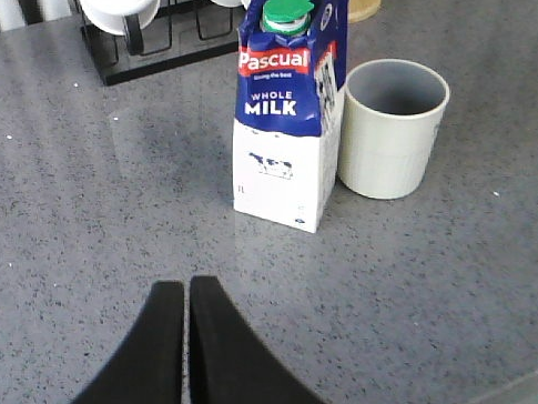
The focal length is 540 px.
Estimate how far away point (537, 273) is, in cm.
42.4
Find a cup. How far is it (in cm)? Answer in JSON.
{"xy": [395, 97], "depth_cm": 49.3}
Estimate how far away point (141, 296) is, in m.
0.437
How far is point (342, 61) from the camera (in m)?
0.418
